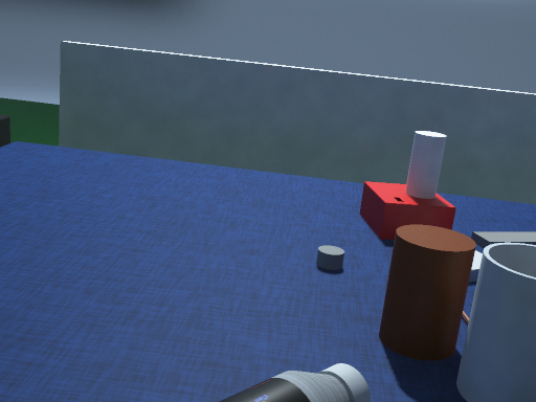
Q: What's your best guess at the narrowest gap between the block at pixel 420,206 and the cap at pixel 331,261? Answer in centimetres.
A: ~9.6 centimeters
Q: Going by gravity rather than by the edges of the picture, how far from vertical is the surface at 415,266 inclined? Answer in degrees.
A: ~0°
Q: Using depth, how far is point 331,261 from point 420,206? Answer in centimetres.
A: ~14.6 centimeters
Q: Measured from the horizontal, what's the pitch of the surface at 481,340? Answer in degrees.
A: ~90°
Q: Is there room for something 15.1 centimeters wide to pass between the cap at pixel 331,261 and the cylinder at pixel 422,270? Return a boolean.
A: False
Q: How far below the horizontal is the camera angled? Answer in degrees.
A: ~16°
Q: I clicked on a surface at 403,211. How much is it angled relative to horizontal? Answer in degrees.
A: ~90°
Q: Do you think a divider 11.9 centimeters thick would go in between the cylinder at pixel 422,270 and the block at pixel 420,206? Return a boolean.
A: True
